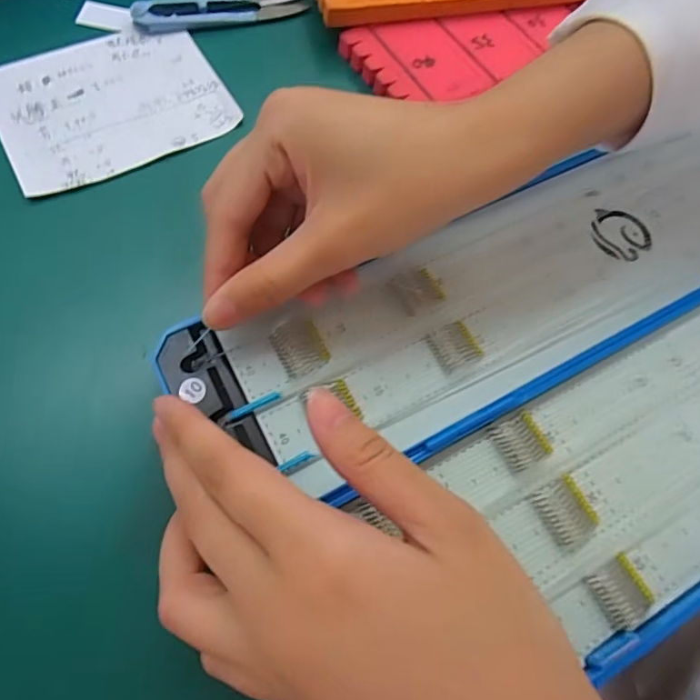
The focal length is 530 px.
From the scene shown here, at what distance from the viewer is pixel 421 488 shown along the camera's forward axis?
6.33 inches

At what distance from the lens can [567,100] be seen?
184 mm

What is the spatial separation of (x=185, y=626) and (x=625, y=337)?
0.208 metres

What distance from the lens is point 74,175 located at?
24.0 centimetres

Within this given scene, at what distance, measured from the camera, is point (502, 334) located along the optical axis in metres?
0.239

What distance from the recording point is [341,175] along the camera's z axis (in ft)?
0.586

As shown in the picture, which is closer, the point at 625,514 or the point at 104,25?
the point at 625,514

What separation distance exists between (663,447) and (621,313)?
59mm

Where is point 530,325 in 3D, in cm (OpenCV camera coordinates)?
(7.9, -1.2, 24.2)

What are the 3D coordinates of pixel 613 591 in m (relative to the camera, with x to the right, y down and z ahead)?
(0.091, 0.083, 0.204)

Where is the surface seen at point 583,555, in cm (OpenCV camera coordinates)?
(8.3, 7.3, 20.8)

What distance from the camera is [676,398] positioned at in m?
0.239

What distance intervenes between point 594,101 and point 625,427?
0.420 feet

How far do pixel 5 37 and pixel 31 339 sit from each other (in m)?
0.189

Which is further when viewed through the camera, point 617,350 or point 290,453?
point 617,350

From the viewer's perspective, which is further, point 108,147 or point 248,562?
point 108,147

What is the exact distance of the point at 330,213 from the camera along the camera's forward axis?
0.181 m

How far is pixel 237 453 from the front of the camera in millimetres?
164

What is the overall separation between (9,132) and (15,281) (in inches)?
3.25

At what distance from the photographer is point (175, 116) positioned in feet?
0.862

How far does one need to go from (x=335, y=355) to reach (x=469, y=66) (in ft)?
0.613

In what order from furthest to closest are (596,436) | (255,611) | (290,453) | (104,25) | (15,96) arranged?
1. (104,25)
2. (15,96)
3. (596,436)
4. (290,453)
5. (255,611)

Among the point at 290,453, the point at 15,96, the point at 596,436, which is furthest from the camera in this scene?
the point at 15,96
